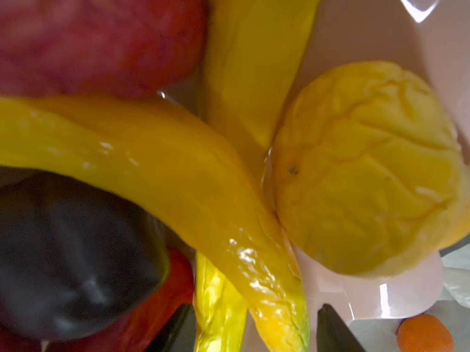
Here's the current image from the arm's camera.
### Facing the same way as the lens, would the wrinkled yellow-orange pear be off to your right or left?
right

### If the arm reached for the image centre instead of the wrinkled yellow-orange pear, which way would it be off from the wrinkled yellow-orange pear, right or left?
left

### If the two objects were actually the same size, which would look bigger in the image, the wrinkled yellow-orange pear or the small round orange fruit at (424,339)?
the wrinkled yellow-orange pear

